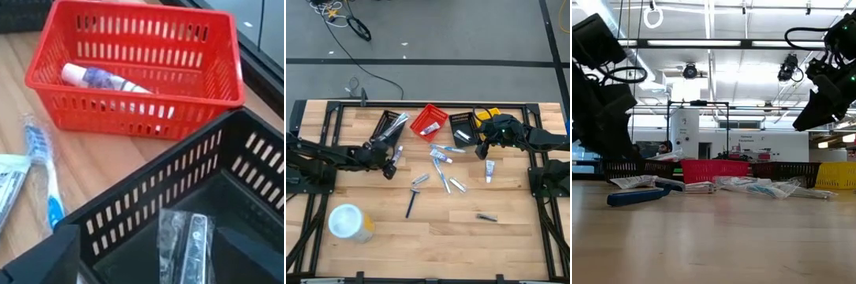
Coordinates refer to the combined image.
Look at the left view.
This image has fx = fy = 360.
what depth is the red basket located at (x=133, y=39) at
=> 0.32 m
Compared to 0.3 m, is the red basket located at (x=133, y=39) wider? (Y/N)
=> N
